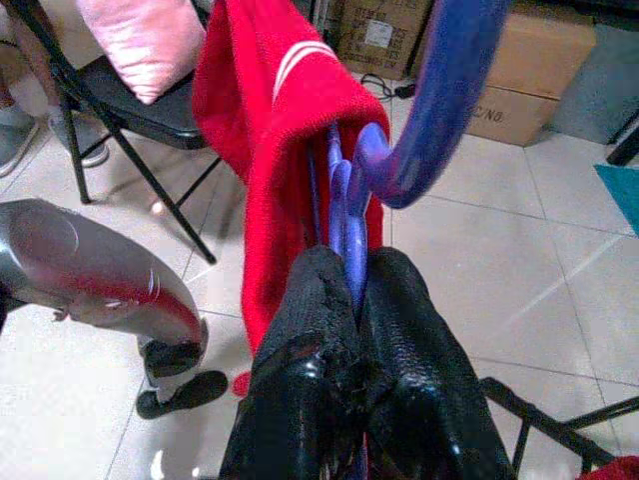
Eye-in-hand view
Q1. Please tell me the depth of the surface at column 81, row 361 as seen from the camera.
a: 139 centimetres
b: 89 centimetres
c: 217 centimetres
A1. b

Q2. How distant is the surface at column 48, row 452 from the surface at column 224, row 214?
a: 137 centimetres
b: 67 centimetres
c: 96 centimetres
A2. b

Q3. Who's farther from the camera here, the surface at column 258, row 377 or the surface at column 245, row 309?
a: the surface at column 245, row 309
b: the surface at column 258, row 377
A3. a

Q4. Between the surface at column 385, row 286 and the surface at column 224, row 214, which is nearer the lens?
a: the surface at column 385, row 286
b: the surface at column 224, row 214
A4. a

Q5. What is the depth value of the surface at column 43, row 42?
a: 48 centimetres
b: 120 centimetres
c: 76 centimetres
A5. c

Q6. What's the depth of the surface at column 48, row 452 in this frame?
a: 46 centimetres
b: 78 centimetres
A6. b

